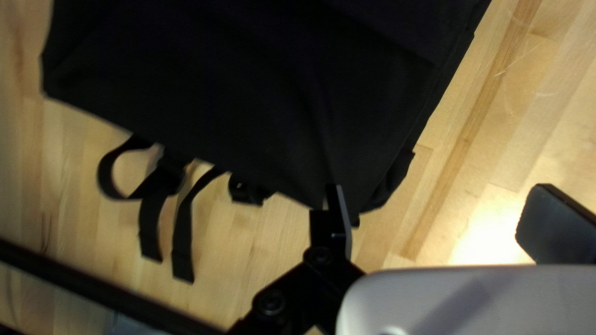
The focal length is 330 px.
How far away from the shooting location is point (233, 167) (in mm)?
308

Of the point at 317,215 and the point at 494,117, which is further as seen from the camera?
the point at 494,117

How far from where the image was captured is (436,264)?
1.099 feet

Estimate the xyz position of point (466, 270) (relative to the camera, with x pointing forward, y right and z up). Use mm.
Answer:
(79, 42, -24)

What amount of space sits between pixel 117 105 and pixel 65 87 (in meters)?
0.051

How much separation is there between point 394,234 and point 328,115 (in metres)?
0.143

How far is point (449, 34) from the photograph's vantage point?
258 mm

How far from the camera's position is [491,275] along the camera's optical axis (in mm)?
77

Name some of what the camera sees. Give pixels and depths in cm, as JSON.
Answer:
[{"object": "backpack", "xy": [248, 93], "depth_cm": 28.6}]

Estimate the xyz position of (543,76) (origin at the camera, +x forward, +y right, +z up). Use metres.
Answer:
(0.272, 0.207, 0.082)

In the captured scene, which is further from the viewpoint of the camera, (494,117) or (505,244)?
(505,244)

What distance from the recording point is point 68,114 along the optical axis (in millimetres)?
380

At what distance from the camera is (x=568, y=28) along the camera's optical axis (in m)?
0.260

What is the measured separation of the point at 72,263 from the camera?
1.451ft

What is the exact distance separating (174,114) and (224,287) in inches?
8.60

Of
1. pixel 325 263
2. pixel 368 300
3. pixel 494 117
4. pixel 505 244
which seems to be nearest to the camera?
pixel 368 300

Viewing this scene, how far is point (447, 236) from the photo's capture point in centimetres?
32.5

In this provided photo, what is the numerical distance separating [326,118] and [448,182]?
134 millimetres
